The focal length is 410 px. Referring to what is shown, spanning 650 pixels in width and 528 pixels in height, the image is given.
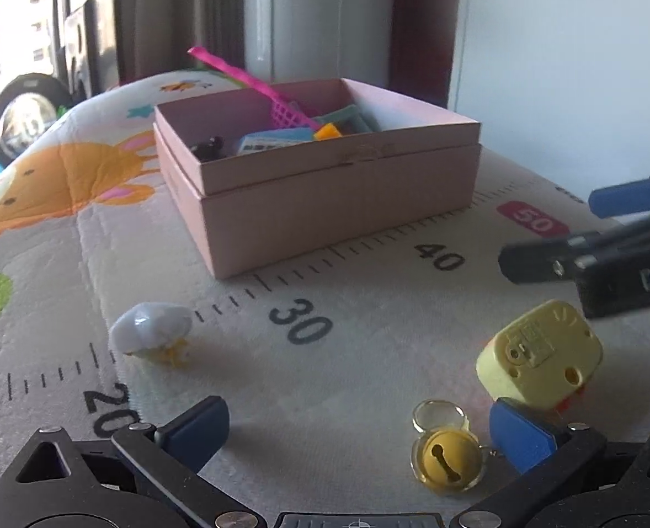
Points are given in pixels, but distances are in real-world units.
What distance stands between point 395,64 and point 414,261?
863mm

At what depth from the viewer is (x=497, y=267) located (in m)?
0.236

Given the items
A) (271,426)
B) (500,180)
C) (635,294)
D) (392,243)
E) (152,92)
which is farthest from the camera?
(152,92)

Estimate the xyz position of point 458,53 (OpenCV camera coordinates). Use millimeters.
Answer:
(238, -397, 668)

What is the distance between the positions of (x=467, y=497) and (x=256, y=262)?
163mm

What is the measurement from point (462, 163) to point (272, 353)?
18.6 centimetres

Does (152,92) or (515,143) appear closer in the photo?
(152,92)

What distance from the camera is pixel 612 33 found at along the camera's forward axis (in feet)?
1.409

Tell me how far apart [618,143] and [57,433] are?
2.300 ft

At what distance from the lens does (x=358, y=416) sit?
15.2cm

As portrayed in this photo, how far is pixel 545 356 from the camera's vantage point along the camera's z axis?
4.75 inches

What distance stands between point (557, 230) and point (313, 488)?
25.4 centimetres

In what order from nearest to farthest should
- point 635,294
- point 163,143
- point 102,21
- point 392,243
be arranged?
1. point 635,294
2. point 392,243
3. point 163,143
4. point 102,21

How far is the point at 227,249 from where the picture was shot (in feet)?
0.718

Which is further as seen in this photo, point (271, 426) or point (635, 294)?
point (271, 426)

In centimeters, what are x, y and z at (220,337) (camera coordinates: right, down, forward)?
(-5.0, 3.4, 18.9)

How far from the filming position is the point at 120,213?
30.1cm

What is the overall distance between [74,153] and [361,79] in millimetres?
650

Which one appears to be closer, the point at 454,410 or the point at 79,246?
the point at 454,410

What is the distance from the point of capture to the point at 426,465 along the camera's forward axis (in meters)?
0.119

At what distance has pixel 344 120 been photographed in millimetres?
364

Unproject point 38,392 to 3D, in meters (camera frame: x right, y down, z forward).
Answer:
(-0.137, 0.056, 0.154)

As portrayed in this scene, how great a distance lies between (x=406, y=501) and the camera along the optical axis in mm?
121
